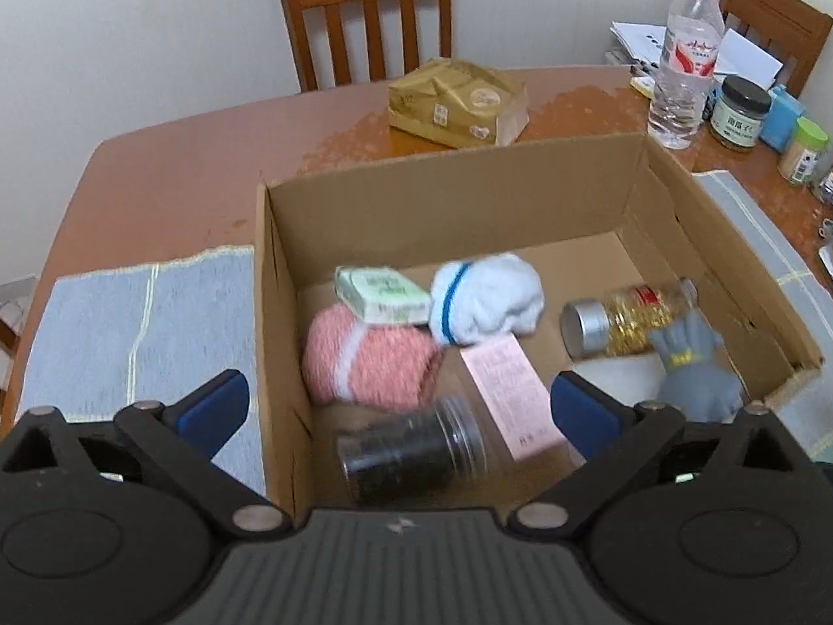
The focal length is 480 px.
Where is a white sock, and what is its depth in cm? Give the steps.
Location: (487, 302)
Edges: (429, 309), (543, 290)
Size in the image = sqrt((543 - 429)^2 + (309 - 290)^2) = 116 px
Actual size ≈ 7.7 cm
Depth = focal length * actual size / size in the image = 480 * 7.7 / 116 = 31.9 cm
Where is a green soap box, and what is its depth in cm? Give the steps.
Location: (384, 294)
Edges: (336, 296), (430, 297)
Size in the image = sqrt((430 - 336)^2 + (297 - 296)^2) = 94 px
Actual size ≈ 6.4 cm
Depth = focal length * actual size / size in the image = 480 * 6.4 / 94 = 32.7 cm
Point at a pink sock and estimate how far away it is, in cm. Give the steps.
Location: (371, 364)
Edges: (306, 346), (427, 383)
Size in the image = sqrt((427 - 306)^2 + (383 - 346)^2) = 127 px
Actual size ≈ 7.8 cm
Depth = focal length * actual size / size in the image = 480 * 7.8 / 127 = 29.5 cm
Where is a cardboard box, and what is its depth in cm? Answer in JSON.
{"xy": [458, 188], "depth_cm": 32.4}
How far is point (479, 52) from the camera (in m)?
1.11
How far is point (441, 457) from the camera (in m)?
0.23
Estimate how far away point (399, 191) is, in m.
0.32
